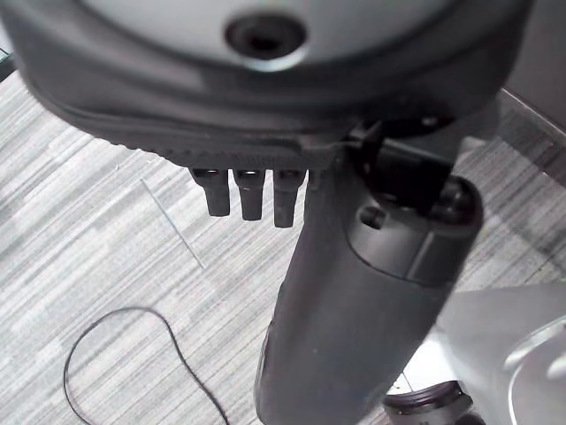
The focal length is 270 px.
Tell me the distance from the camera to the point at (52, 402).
approximately 64.4 cm
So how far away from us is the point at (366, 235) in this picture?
approximately 7.2 cm
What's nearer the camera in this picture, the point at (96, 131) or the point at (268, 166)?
the point at (96, 131)
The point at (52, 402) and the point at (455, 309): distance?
approximately 91.0 cm
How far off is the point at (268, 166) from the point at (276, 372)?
approximately 8.7 cm
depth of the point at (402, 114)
approximately 5.8 cm
